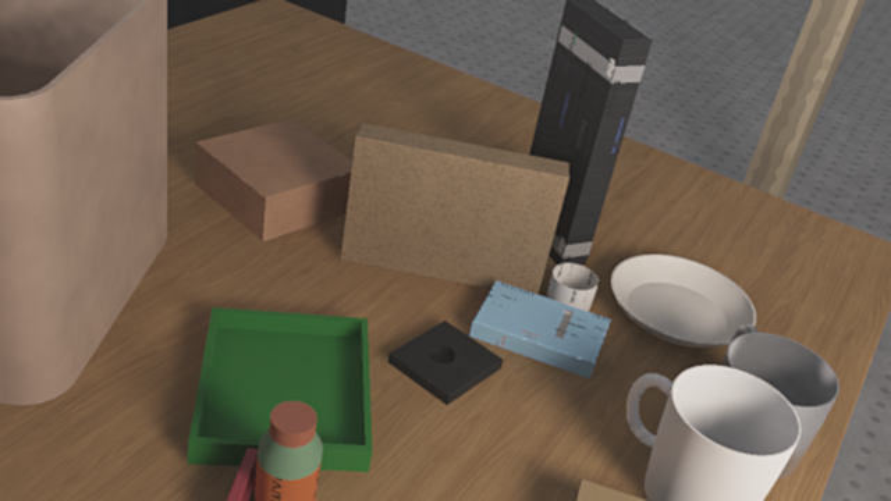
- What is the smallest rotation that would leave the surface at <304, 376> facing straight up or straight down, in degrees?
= 0
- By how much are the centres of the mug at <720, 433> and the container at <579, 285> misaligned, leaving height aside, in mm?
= 246
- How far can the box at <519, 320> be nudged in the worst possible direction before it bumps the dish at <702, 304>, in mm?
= 21
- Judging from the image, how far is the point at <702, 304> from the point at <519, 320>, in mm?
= 218
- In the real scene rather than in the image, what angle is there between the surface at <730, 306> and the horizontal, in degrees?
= 39
